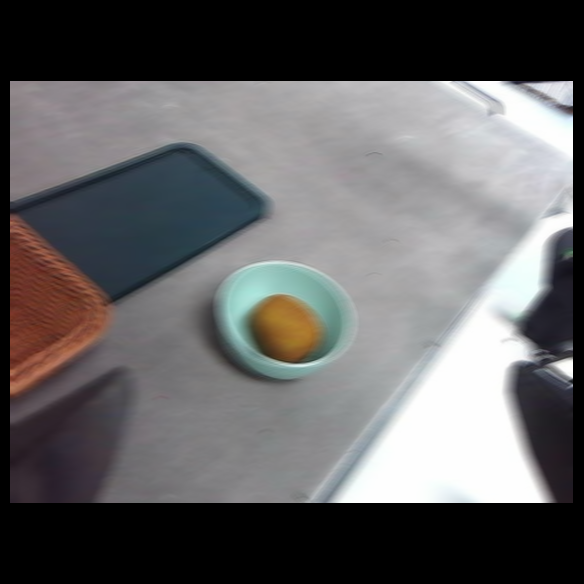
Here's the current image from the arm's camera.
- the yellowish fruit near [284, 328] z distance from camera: 0.46 m.
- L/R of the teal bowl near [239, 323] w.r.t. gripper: Left.
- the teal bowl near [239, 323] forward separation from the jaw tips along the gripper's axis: 0.33 m.
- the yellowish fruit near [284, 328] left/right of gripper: Left.
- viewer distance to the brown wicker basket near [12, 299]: 0.44 m.
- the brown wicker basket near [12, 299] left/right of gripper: Left.
